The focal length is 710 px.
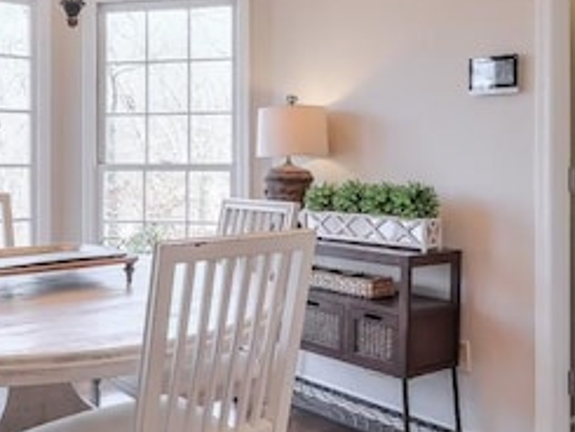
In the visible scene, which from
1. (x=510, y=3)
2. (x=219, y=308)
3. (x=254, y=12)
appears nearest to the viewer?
(x=219, y=308)

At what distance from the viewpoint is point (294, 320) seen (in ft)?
5.50

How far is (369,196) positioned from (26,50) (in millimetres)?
2094

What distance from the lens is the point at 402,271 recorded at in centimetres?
280

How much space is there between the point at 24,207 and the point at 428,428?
2.33 metres

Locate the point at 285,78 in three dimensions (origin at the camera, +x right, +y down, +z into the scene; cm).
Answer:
(-3, -73, 372)

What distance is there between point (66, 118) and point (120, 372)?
8.81ft

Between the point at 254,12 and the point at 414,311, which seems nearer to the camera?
the point at 414,311

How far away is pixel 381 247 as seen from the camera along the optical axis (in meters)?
3.00

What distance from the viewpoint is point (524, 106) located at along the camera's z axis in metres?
2.81

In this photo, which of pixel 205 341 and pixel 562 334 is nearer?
pixel 205 341

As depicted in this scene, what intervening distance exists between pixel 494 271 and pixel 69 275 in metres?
1.68

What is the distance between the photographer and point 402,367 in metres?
2.81

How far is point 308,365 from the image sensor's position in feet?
12.1

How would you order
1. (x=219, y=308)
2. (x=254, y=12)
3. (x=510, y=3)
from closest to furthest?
(x=219, y=308), (x=510, y=3), (x=254, y=12)

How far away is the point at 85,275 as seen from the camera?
2.25 m

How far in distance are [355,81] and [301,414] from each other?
159 cm

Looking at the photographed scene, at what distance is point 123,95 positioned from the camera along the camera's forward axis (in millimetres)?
3910

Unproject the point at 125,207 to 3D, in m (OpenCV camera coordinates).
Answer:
(-0.94, -0.05, 3.97)

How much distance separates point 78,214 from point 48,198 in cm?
20

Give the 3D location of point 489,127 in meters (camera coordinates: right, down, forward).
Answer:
(0.78, -0.36, 2.93)

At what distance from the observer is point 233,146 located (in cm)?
384

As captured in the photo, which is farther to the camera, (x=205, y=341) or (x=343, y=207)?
(x=343, y=207)
